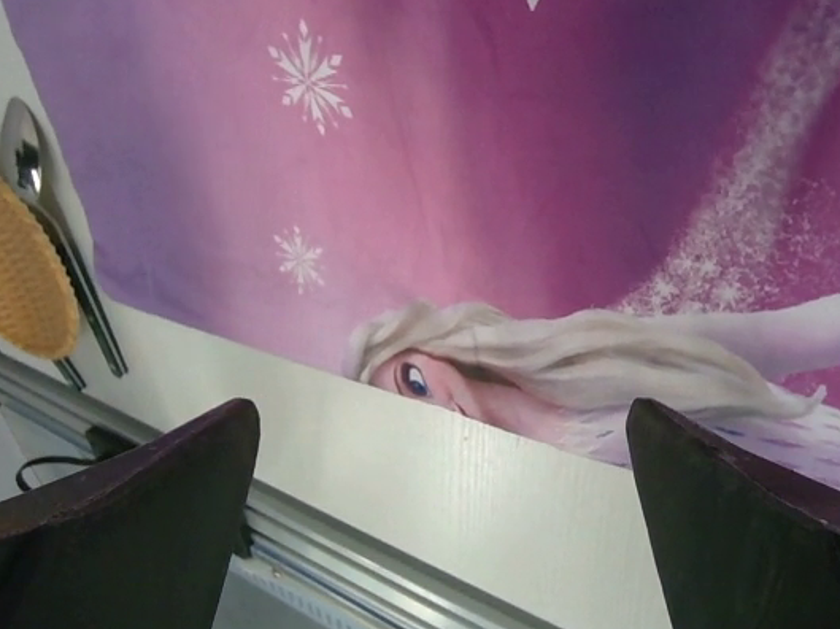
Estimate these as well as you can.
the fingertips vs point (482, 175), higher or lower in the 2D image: lower
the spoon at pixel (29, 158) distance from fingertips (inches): 15.1
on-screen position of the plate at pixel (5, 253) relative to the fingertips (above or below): above
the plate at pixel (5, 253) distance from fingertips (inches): 17.6
